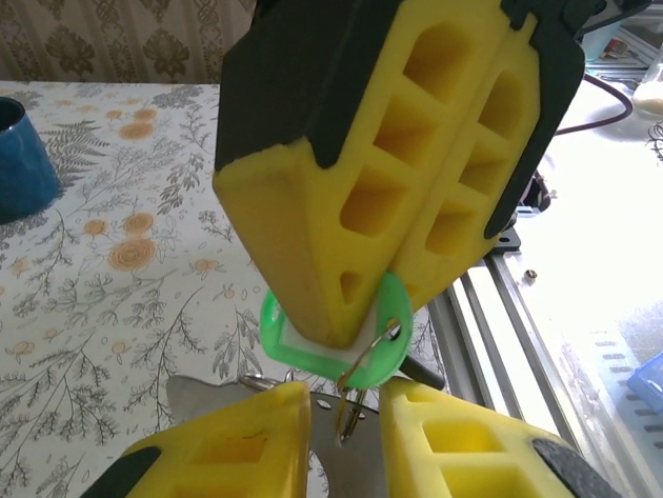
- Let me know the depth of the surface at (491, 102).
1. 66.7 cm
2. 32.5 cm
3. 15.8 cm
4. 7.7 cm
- 4.
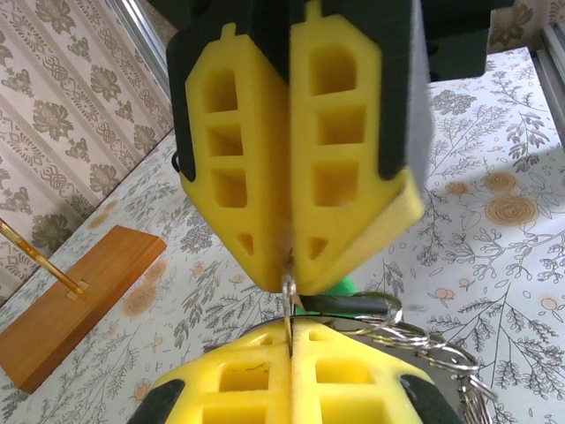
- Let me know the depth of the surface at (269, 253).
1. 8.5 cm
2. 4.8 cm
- 1.
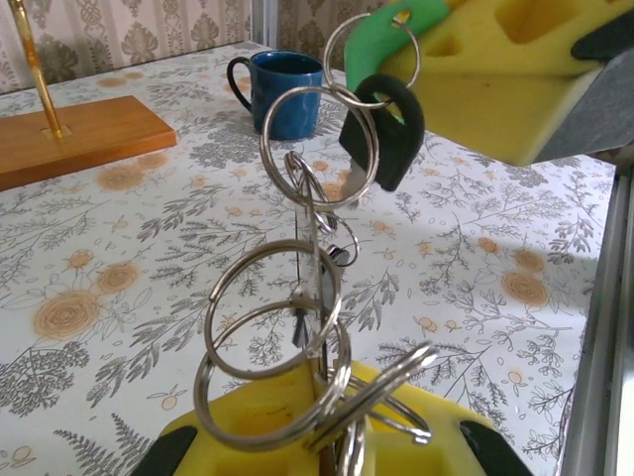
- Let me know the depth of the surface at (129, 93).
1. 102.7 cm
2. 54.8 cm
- 2.
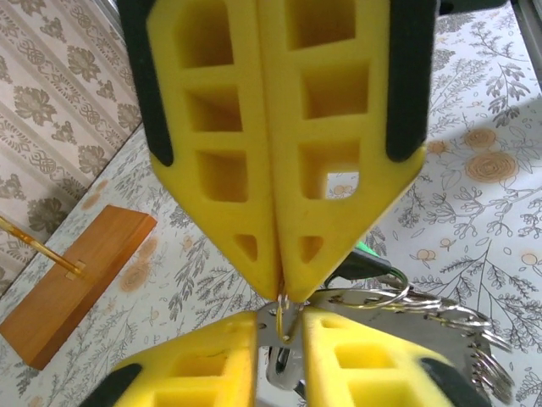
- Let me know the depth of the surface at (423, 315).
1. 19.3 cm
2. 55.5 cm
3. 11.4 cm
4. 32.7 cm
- 3.
